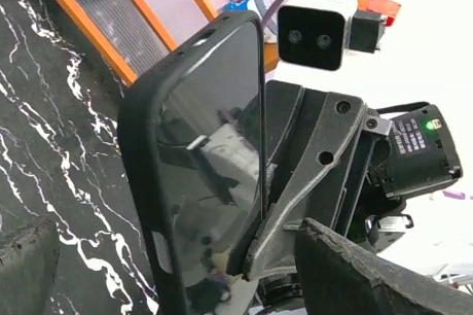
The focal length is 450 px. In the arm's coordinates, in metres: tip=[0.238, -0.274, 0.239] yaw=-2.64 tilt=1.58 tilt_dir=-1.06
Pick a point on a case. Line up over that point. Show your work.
Case: pixel (143, 146)
Where the gripper would land: (175, 223)
Gap right in the image ≈ -0.040 m
Gap up in the image ≈ -0.006 m (as if seen from straight overhead; perspective puts the point's pixel above the landing spot)
Image right, in the arm's axes = (cos(yaw), sin(yaw)) = (cos(-2.64), sin(-2.64)) = (-0.877, -0.481)
Image up, in the arm's axes = (-sin(yaw), cos(yaw)) = (0.481, -0.877)
Move = gap right × image right + gap up × image up = -0.040 × (-0.877, -0.481) + (-0.006) × (0.481, -0.877) = (0.032, 0.025) m
Goal = tip + move = (0.238, -0.274) + (0.032, 0.025) = (0.270, -0.249) m
Distance to move = √(0.032² + 0.025²) = 0.041 m
Lined up before the move (within 0.02 m)? 0.041 ≥ 0.02, so no
